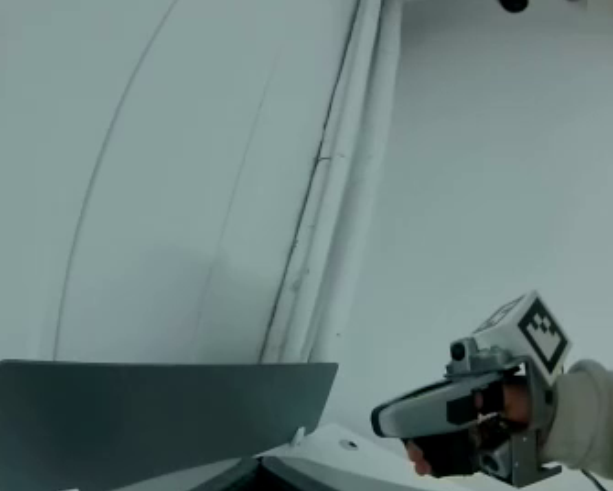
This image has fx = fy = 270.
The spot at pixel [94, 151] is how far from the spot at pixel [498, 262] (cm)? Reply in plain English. approx 110.8 cm
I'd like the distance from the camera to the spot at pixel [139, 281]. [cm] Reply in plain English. Close to 41.9 cm.
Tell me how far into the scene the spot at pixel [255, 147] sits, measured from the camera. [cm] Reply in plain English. Somewhere near 63.8 cm.
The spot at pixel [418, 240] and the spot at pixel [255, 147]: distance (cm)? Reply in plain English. That's roughly 65.3 cm.
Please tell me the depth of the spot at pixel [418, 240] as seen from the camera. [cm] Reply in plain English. Somewhere near 99.8 cm.
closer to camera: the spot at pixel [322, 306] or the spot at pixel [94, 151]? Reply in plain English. It looks like the spot at pixel [94, 151] is nearer.
